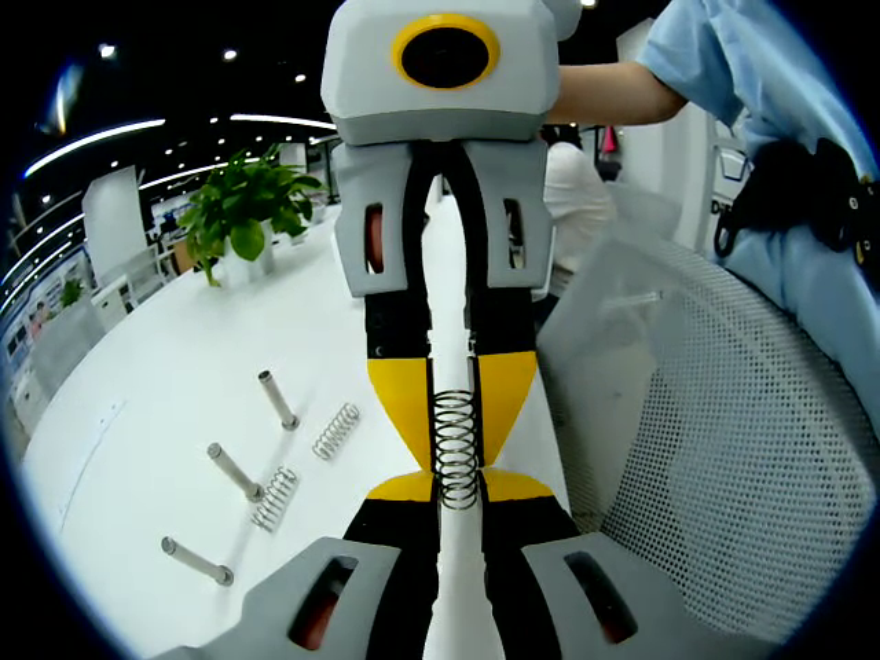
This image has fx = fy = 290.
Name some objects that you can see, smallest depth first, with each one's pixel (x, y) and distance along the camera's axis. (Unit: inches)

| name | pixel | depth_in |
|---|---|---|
| metal rod | [253, 491] | 6.2 |
| metal rod | [289, 421] | 8.7 |
| green potted plant | [241, 204] | 16.4 |

